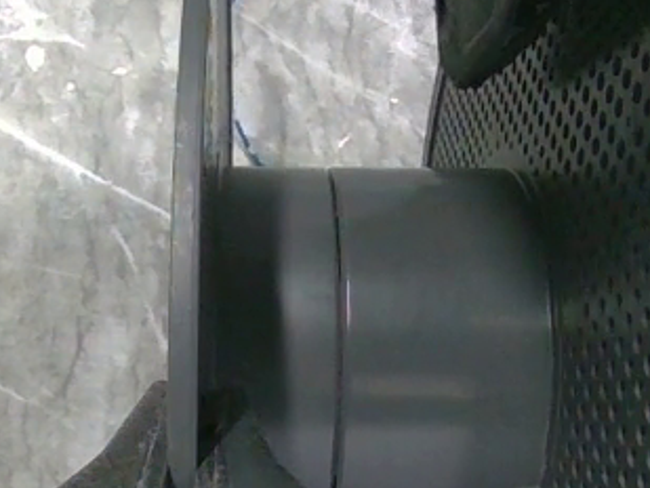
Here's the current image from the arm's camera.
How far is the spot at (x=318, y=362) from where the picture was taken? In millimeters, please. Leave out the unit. 166
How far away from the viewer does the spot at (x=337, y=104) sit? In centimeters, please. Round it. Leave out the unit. 33
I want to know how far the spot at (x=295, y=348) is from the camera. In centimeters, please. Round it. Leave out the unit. 17
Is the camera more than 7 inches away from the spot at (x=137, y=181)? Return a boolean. true
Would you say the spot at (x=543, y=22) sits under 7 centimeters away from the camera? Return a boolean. false
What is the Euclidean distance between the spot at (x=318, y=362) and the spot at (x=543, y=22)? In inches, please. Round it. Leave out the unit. 3
